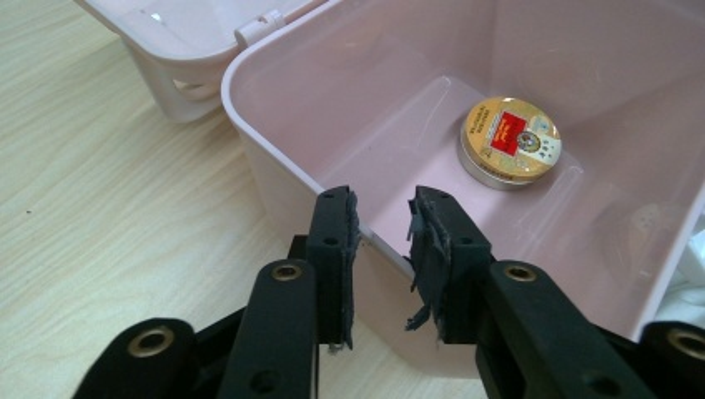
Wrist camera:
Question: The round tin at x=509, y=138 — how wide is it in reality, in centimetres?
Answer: 6.5 cm

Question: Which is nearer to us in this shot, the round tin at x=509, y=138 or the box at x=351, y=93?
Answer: the box

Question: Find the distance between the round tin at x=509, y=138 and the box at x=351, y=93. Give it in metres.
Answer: 0.120 m

